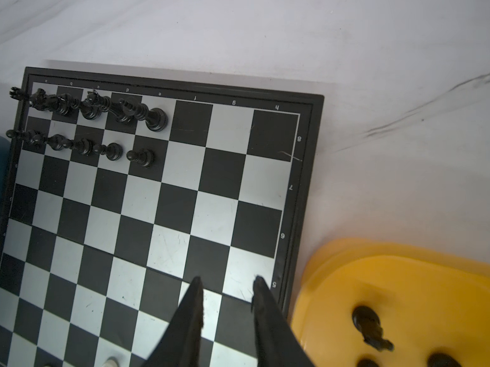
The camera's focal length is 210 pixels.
Operator: Is the yellow tray at (455, 306) closest to the right or left edge of the photo?
a. left
b. right
Robot: b. right
Operator: Suppose a fan blew on the yellow tray at (455, 306) from the side that faces away from the centre of the picture. Which way would it get pushed, right or left?
a. left
b. right
Robot: a. left
